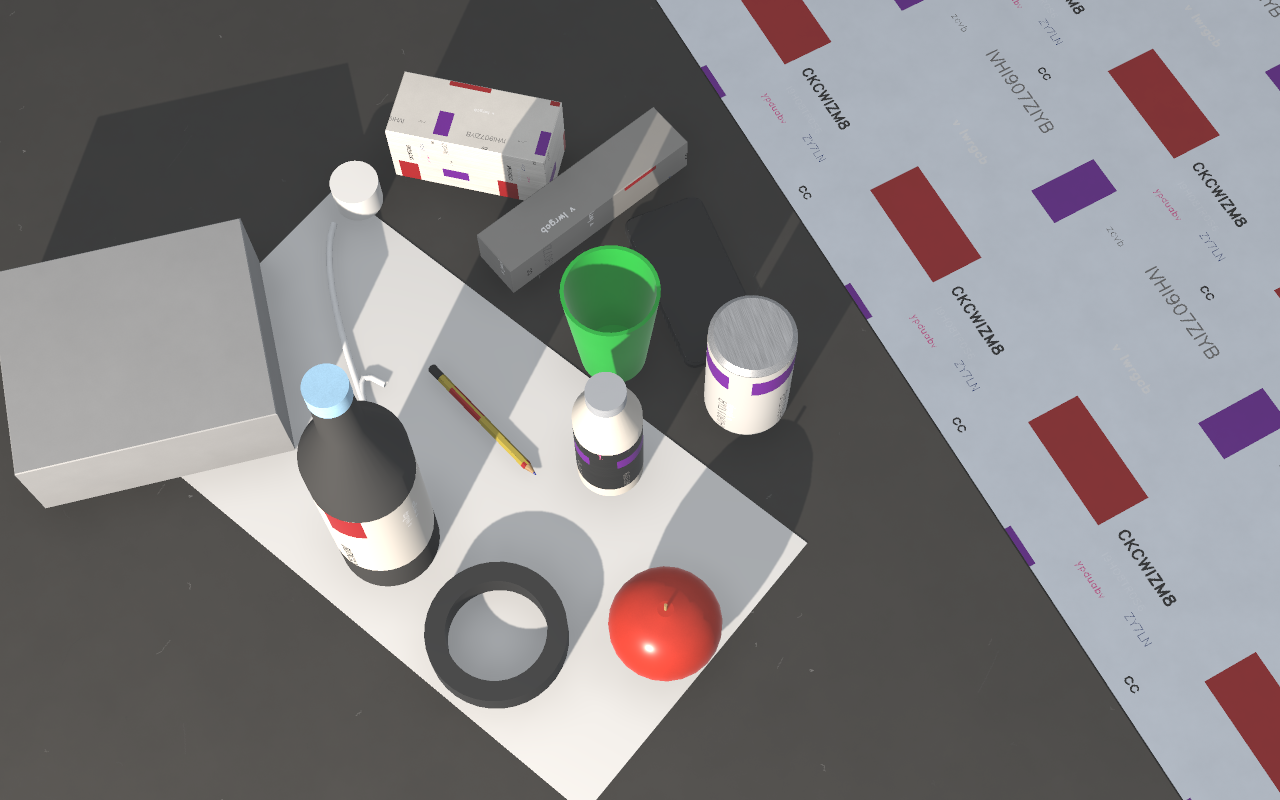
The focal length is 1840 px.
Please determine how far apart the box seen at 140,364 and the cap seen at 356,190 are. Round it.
Approximately 23 centimetres.
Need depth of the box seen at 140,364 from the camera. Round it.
I'd say 139 centimetres.
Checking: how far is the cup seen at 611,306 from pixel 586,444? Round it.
roughly 16 centimetres
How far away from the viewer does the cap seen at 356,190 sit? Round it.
Around 149 centimetres.
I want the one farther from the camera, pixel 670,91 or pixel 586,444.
Pixel 670,91, it's more distant.
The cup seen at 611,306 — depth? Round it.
145 centimetres.
